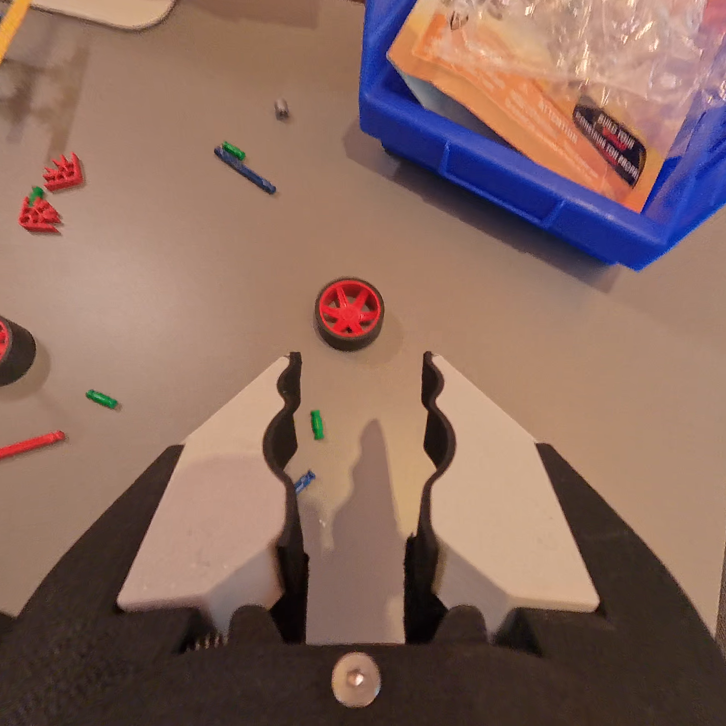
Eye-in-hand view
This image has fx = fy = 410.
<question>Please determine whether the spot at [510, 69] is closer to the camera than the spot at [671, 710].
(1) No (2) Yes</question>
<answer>(1) No</answer>
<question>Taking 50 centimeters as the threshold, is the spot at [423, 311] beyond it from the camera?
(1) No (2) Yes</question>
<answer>(1) No</answer>
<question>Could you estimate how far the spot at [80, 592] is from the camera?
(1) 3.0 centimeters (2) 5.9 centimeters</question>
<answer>(2) 5.9 centimeters</answer>
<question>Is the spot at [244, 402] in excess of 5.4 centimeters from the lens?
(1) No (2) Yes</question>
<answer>(2) Yes</answer>
